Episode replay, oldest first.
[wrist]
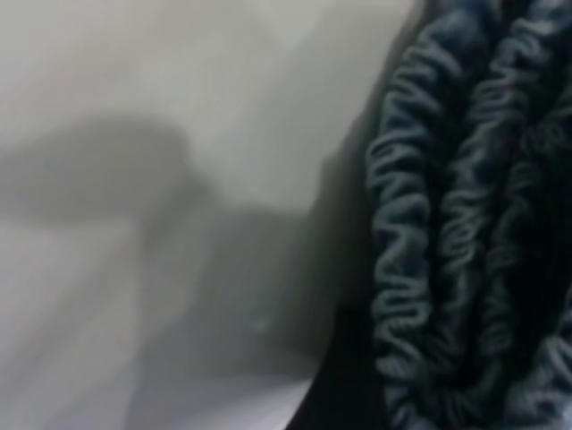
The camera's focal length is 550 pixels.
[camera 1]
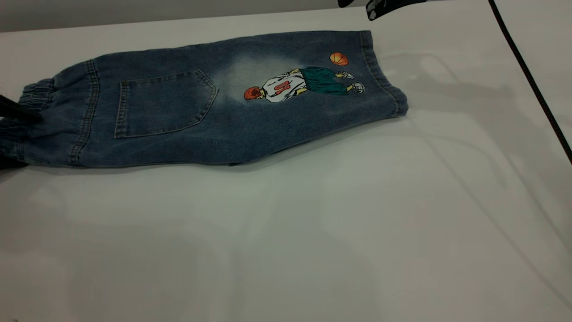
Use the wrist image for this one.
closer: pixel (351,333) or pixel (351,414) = Pixel (351,414)
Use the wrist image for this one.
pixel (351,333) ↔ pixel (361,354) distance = 0.8 cm
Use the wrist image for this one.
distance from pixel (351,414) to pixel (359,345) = 2.2 cm
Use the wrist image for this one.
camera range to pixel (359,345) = 10.4 cm
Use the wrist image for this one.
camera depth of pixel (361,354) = 10.1 cm
